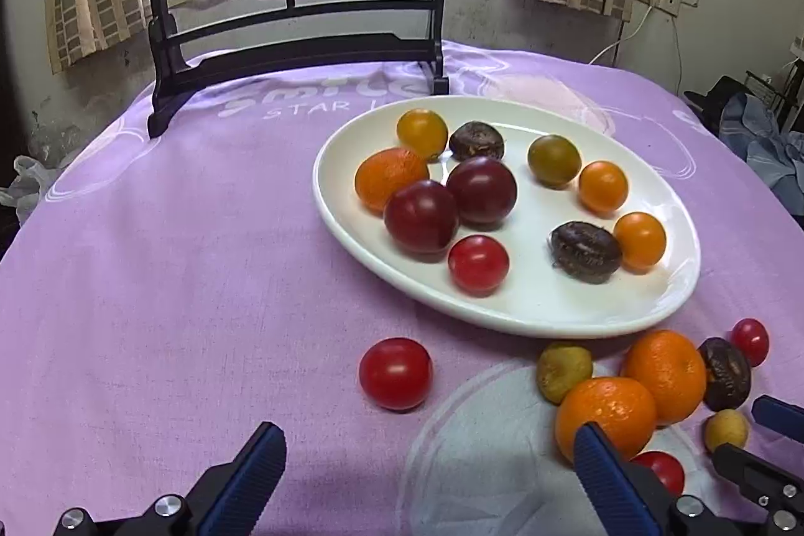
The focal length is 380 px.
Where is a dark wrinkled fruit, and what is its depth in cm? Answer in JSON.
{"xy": [584, 250], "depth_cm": 19.4}
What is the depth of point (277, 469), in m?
0.103
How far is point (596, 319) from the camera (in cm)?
19.0
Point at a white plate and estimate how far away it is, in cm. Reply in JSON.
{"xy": [539, 300], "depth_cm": 19.6}
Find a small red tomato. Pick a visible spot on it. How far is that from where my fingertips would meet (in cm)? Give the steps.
Where the fingertips would meet: pixel (427, 423), depth: about 13.1 cm
Small red tomato: pixel (477, 261), depth: about 17.8 cm
Ahead = object depth - fingertip depth = 17.8 - 13.1 = 4.7 cm
Right of the fingertips: about 2.3 cm
Down from the fingertips: about -6.4 cm
Total distance = sqrt(ahead^2 + right^2 + down^2) = sqrt(4.7^2 + 2.3^2 + (-6.4)^2) = 8.3 cm
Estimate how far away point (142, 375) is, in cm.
16.0
